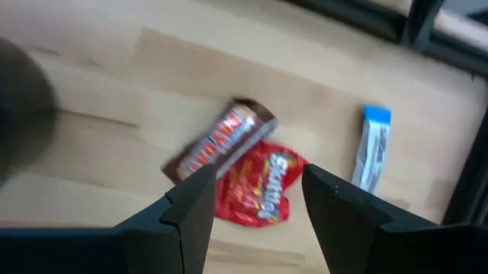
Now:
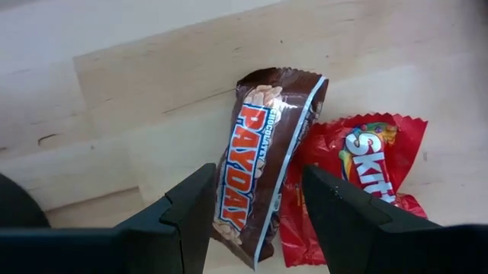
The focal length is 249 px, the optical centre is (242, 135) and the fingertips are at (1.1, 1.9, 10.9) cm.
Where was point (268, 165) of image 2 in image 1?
[231, 150]
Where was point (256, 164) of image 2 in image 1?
[225, 146]
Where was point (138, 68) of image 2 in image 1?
[179, 58]
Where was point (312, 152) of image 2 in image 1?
[251, 154]
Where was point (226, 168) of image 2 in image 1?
[206, 141]
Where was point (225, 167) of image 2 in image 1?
[205, 140]
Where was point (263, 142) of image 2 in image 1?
[234, 137]
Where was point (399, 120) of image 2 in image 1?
[300, 159]
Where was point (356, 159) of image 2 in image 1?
[271, 168]
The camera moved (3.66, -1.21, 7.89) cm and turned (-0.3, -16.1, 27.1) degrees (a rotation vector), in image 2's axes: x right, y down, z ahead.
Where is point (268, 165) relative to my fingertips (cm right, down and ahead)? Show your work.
Match in image 1: (231, 150)
Lens distortion: small
Corrected for the turn = (231, 150) rotated by (0.3, 16.1, -27.1) degrees = (308, 136)
Disparity in x = 308 - 268 = 40 px
Pixels from centre = 308 - 242 = 66 px
Depth = (focal length * move right - pixels from centre * move ahead) / disparity = (249 * 3.66 - 66 * 7.89) / 40 = (911.34 - 520.74) / 40 = 390.6 / 40 = 9.8 cm
Right of the camera = (x - centre x) * depth / focal length = (268 - 242) * 9.8 / 249 = 1.0 cm
Down from the camera = (y - centre y) * depth / focal length = (165 - 135) * 9.8 / 249 = 1.2 cm
Offset = (right, down, depth) - fingertips = (1.0, 1.2, 9.8) - (1.1, 1.9, 10.9) = (-0.1, -0.7, -1.1) cm
Would the fingertips close on that exact spot? maybe
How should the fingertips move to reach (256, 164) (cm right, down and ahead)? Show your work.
Match in image 1: (225, 146)
Lens distortion: small
Corrected for the turn = (225, 146) rotated by (0.3, 16.1, -27.1) degrees = (300, 135)
Disparity in x = 300 - 256 = 44 px
Pixels from centre = 300 - 242 = 58 px
Depth = (focal length * move right - pixels from centre * move ahead) / disparity = (249 * 3.66 - 58 * 7.89) / 44 = (911.34 - 457.62) / 44 = 453.72 / 44 = 10.3 cm
Right of the camera = (x - centre x) * depth / focal length = (256 - 242) * 10.3 / 249 = 0.6 cm
Down from the camera = (y - centre y) * depth / focal length = (164 - 135) * 10.3 / 249 = 1.2 cm
Offset = (right, down, depth) - fingertips = (0.6, 1.2, 10.3) - (1.1, 1.9, 10.9) = (-0.5, -0.7, -0.6) cm
Would the fingertips close on that exact spot? yes
